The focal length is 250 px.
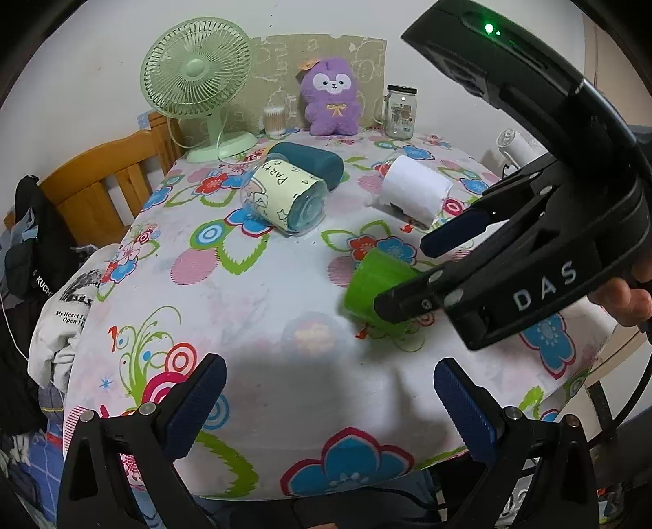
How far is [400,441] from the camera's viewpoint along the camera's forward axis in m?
0.13

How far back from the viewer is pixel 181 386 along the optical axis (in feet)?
0.26

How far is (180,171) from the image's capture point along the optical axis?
420mm

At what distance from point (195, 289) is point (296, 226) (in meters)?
0.12

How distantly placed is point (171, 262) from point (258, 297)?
0.12 metres

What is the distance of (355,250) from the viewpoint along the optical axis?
0.801 ft

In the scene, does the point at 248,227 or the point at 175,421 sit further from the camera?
the point at 248,227

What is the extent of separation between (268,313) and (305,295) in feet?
0.11

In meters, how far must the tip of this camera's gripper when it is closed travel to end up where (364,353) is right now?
0.05

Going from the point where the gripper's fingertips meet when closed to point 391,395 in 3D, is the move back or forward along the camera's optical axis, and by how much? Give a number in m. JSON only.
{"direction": "forward", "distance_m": 0.020}

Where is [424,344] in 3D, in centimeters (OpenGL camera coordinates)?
(7.2, -4.5, -17.5)

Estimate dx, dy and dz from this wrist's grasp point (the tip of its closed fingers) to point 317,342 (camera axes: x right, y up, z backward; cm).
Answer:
(-0.7, -0.8, -4.7)

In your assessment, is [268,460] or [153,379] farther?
[153,379]

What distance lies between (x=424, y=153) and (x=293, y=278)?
442mm

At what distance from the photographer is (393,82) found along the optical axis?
0.52 metres

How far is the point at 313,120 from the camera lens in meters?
0.50

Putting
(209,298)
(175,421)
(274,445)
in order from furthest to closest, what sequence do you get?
(209,298) → (274,445) → (175,421)

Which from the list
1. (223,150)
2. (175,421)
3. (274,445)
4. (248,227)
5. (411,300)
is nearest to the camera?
(175,421)

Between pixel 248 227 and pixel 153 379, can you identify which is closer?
pixel 153 379

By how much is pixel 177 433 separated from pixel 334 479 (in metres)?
0.10

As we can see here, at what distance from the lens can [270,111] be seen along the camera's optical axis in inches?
19.63

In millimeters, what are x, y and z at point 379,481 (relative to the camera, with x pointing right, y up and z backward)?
(31, -118, -114)

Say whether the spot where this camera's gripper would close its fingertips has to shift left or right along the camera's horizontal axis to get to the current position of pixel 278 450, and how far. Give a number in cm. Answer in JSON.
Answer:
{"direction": "left", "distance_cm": 3.0}

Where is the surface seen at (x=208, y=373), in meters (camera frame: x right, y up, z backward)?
(-0.050, -0.037, -0.092)

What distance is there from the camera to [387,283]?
155 millimetres

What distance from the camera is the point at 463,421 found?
0.07 m

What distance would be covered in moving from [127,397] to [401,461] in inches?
8.08
